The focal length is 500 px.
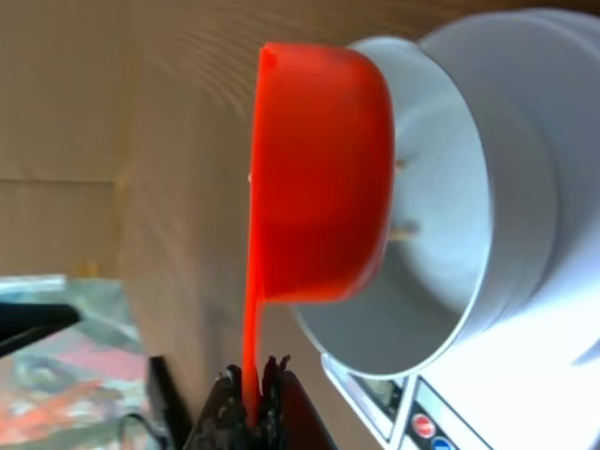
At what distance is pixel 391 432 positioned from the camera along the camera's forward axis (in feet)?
0.897

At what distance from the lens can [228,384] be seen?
83 mm

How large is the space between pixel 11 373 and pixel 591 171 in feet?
3.798

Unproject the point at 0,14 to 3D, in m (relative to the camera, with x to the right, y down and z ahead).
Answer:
(-0.466, -0.329, 0.736)

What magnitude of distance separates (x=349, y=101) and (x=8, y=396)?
3.961ft

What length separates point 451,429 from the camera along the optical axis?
233mm

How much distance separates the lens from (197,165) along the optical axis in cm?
57.6

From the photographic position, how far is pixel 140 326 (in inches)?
32.68

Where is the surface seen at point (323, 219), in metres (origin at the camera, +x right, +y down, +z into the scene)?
(0.004, -0.001, 0.096)

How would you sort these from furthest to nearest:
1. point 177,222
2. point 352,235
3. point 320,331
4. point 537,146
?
1. point 177,222
2. point 320,331
3. point 537,146
4. point 352,235

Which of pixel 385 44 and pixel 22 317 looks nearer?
pixel 385 44

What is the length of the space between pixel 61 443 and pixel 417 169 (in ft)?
4.088

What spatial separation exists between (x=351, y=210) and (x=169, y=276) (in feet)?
2.000

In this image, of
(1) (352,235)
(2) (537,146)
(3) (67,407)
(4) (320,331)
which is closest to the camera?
(1) (352,235)

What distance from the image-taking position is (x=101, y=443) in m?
1.200

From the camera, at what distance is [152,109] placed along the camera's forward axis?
0.748 m

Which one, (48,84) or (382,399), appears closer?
(382,399)

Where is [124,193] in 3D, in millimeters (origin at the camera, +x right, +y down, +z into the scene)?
(-331, -60, 919)

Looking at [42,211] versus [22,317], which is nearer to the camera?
[22,317]

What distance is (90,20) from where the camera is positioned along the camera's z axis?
801 millimetres

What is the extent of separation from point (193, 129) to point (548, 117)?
475mm

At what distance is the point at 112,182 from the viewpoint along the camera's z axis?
36.70 inches

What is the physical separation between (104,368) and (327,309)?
3.443 feet
